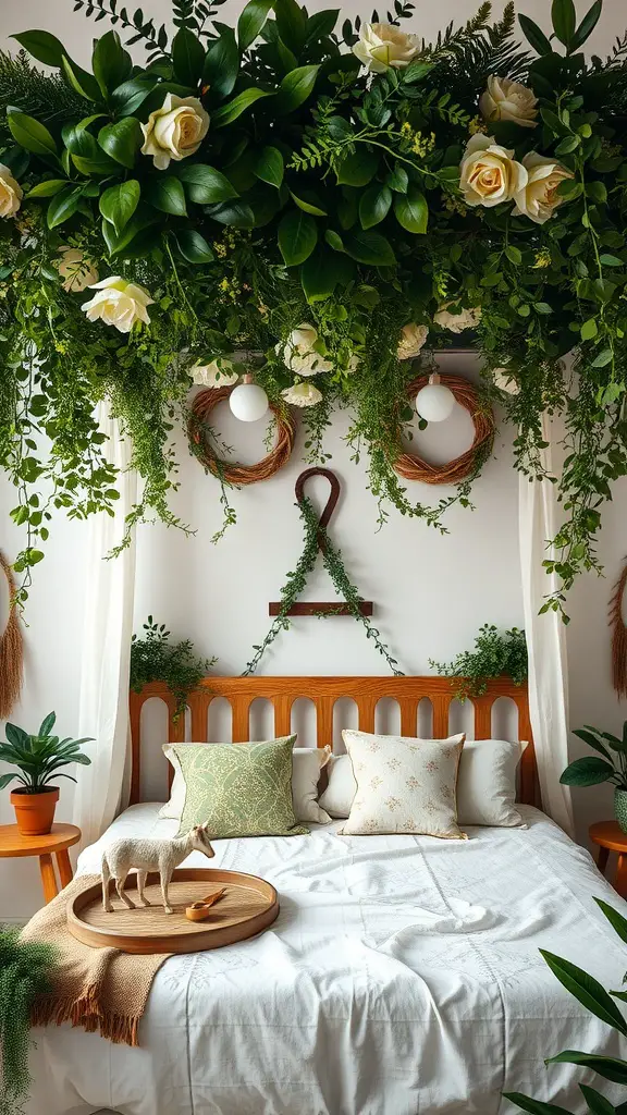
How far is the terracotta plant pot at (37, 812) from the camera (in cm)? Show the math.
Edge pixels: (34, 791), (34, 837)
True size ≈ 17.8 cm
Size in pixels = 837 − 791 = 46 px
Focal length ≈ 950 px
Depth = focal length × true size ÷ size in pixels = 950 × 17.8 ÷ 46 = 367.6 cm
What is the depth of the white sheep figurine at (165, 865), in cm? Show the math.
Edge pixels: (102, 855), (215, 855)
True size ≈ 30.7 cm
Size in pixels = 215 − 102 = 113 px
Depth = focal length × true size ÷ size in pixels = 950 × 30.7 ÷ 113 = 258.1 cm
